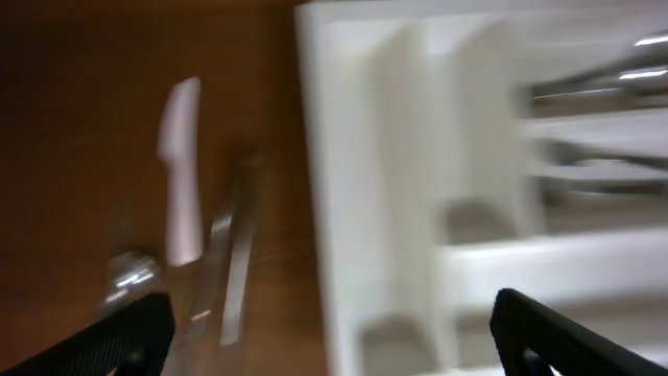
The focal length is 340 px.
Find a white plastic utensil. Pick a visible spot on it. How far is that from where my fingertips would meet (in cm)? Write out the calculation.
Where the fingertips would meet: pixel (332, 308), depth ~ 9.5 cm
White plastic utensil: pixel (177, 137), depth ~ 32.6 cm
Forward = object depth - fingertip depth = 32.6 - 9.5 = 23.1 cm
Right of the fingertips ~ -15.1 cm
Down from the fingertips ~ -8.3 cm
Total distance = sqrt(forward**2 + right**2 + down**2) = sqrt(23.1**2 + (-15.1)**2 + (-8.3)**2) = 28.8 cm
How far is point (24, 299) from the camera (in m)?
0.307
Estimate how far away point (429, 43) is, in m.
0.328
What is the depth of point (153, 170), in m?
0.323
